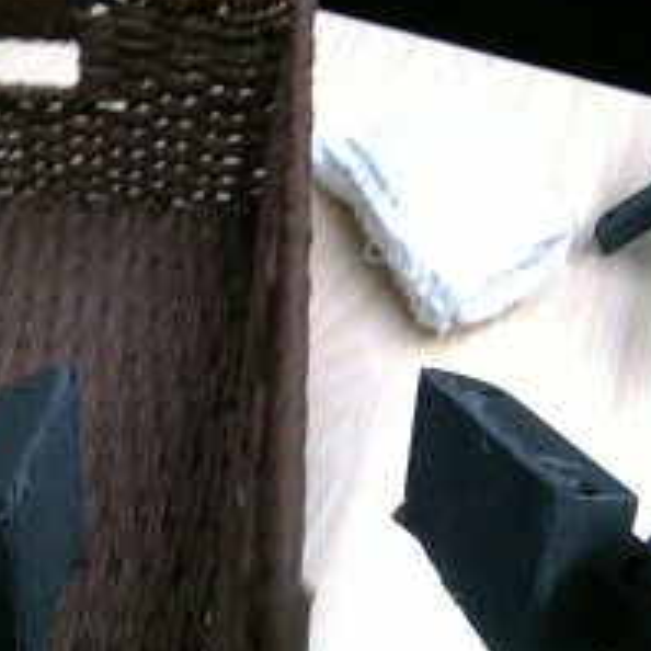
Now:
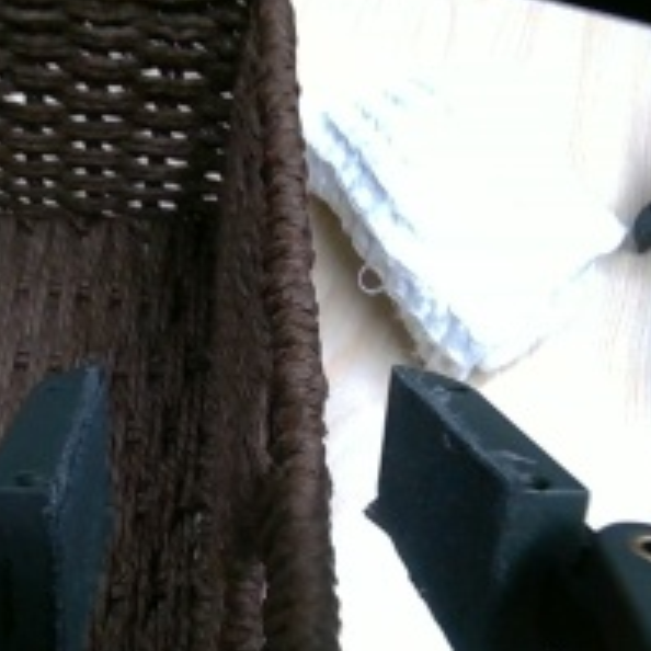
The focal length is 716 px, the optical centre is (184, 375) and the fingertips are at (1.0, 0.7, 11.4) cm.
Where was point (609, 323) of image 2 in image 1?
[573, 303]
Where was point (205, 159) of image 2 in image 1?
[253, 158]
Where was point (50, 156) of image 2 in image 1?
[140, 151]
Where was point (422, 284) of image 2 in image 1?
[413, 251]
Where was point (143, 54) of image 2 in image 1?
[211, 74]
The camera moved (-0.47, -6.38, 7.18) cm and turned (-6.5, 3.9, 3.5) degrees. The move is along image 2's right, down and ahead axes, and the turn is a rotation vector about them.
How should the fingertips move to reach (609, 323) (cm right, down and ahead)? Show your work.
In image 1: (573, 303)
Lens distortion: small
Without the rotation = (573, 303) rotated by (6.5, -3.9, -3.5) degrees = (511, 202)
Shift in y = 202 − 323 = -121 px
Pixels from centre = 202 − 375 = -173 px
Depth = (focal length × move down − pixels from centre × move ahead) ÷ shift = (716 × (-6.38) − (-173) × 7.18) ÷ (-121) = (-4568.08 − (-1242.14)) ÷ (-121) = -3325.94 ÷ (-121) = 27.5 cm
Right of the camera ≈ 16.5 cm
Down from the camera ≈ -2.0 cm
From the fingertips = (right, down, depth) − fingertips = (16.5, -2.0, 27.5) − (1.0, 0.7, 11.4) = (15.5, -2.7, 16.1) cm
Between the fingers? no
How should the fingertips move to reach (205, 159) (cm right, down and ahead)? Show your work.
In image 1: (253, 158)
Lens distortion: small
Without the rotation = (253, 158) rotated by (6.5, -3.9, -3.5) degrees = (190, 64)
Shift in y = 64 − 159 = -95 px
Pixels from centre = 64 − 375 = -311 px
Depth = (focal length × move down − pixels from centre × move ahead) ÷ shift = (716 × (-6.38) − (-311) × 7.18) ÷ (-95) = (-4568.08 − (-2232.98)) ÷ (-95) = -2335.1 ÷ (-95) = 24.6 cm
Right of the camera = (x − centre x) × depth ÷ focal length = (205 − 184) × 24.6 ÷ 716 = 0.7 cm
Down from the camera = (y − centre y) × depth ÷ focal length = (159 − 375) × 24.6 ÷ 716 = -7.4 cm
From the fingertips = (right, down, depth) − fingertips = (0.7, -7.4, 24.6) − (1.0, 0.7, 11.4) = (-0.3, -8.1, 13.2) cm
Between the fingers? no
